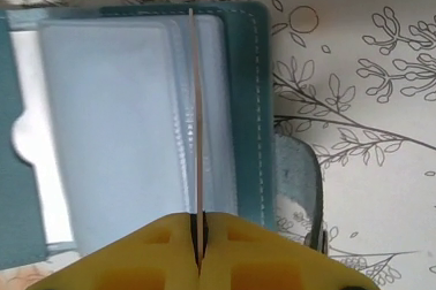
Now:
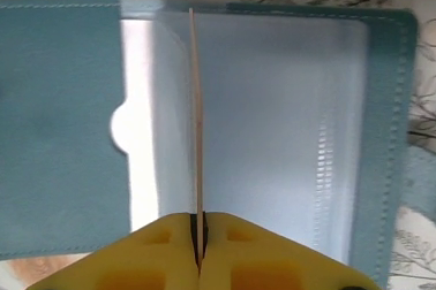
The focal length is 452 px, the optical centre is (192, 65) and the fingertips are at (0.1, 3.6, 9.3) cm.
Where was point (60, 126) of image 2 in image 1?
out of view
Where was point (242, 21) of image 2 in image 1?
[121, 25]
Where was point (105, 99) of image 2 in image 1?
[3, 112]
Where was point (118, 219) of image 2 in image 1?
[31, 231]
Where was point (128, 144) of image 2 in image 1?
[33, 154]
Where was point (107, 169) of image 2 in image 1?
[14, 182]
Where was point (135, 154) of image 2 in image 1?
[41, 164]
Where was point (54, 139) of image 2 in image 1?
out of view
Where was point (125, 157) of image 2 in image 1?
[31, 168]
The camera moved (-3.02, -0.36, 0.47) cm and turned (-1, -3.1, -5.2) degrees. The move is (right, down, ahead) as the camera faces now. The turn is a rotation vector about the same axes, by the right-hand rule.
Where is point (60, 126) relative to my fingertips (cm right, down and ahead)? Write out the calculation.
In image 1: out of view, so can't triangulate
Depth by eye ≈ 17.4 cm
Right of the camera = (x − centre x) × depth ÷ focal length = (60 − 192) × 17.4 ÷ 452 = -5.1 cm
Down from the camera = (y − centre y) × depth ÷ focal length = (126 − 65) × 17.4 ÷ 452 = 2.3 cm
Offset = (right, down, depth) − fingertips = (-5.1, 2.3, 17.4) − (0.1, 3.6, 9.3) = (-5.2, -1.3, 8.1) cm
Would the fingertips close on that exact spot? no
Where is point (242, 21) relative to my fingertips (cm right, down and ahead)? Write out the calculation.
In image 1: (121, 25)
Lens distortion: small
Without the rotation = (121, 25) rotated by (1, 3.1, 5.2) degrees = (150, 12)
Disparity in x = 150 − 242 = -92 px
Pixels from centre = 150 − 192 = -42 px
Depth = (focal length × move right − pixels from centre × move ahead) ÷ disparity = (452 × (-3.02) − (-42) × 0.47) ÷ (-92) = (-1365.04 − (-19.74)) ÷ (-92) = -1345.3 ÷ (-92) = 14.6 cm
Right of the camera = (x − centre x) × depth ÷ focal length = (242 − 192) × 14.6 ÷ 452 = 1.6 cm
Down from the camera = (y − centre y) × depth ÷ focal length = (21 − 65) × 14.6 ÷ 452 = -1.4 cm
Offset = (right, down, depth) − fingertips = (1.6, -1.4, 14.6) − (0.1, 3.6, 9.3) = (1.5, -5.0, 5.3) cm
Would the fingertips close on that exact spot? no
